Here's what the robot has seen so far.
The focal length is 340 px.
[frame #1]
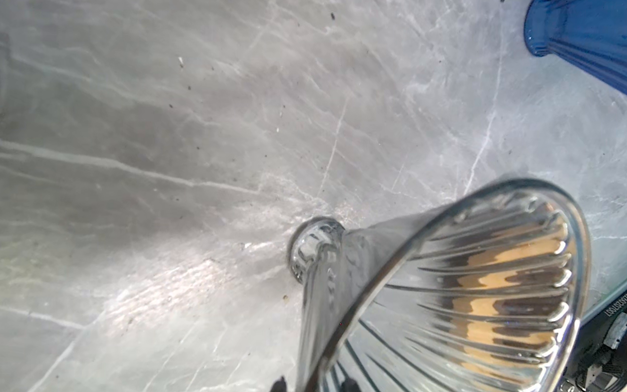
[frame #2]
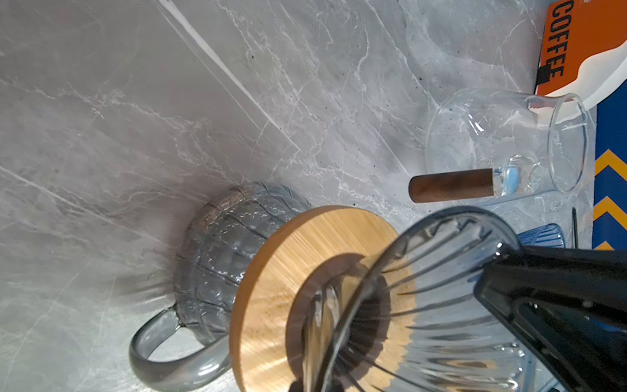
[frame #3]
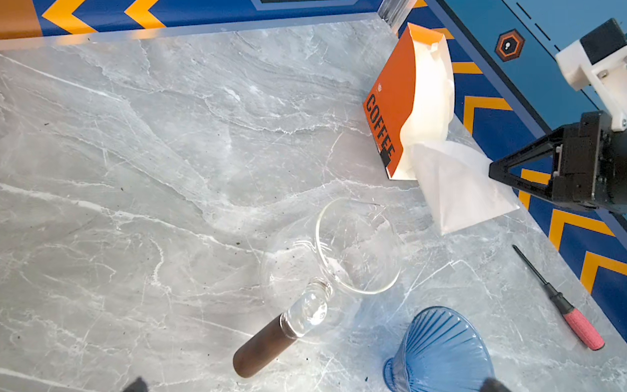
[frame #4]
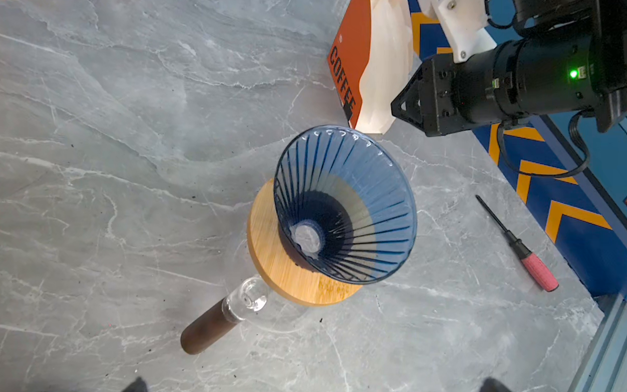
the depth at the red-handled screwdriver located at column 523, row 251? Depth: 19.3 inches.
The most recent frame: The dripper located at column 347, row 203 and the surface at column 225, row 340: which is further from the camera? Looks like the surface at column 225, row 340.
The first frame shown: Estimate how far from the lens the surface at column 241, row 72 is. 4.9 inches.
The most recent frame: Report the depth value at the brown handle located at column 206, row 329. Close to 9.6 inches.
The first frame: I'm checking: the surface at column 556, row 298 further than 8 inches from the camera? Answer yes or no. No
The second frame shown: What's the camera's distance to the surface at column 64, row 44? Its depth is about 7.1 inches.
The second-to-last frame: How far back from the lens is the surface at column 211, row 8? About 19.0 inches.
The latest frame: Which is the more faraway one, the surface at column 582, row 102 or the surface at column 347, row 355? Probably the surface at column 347, row 355.
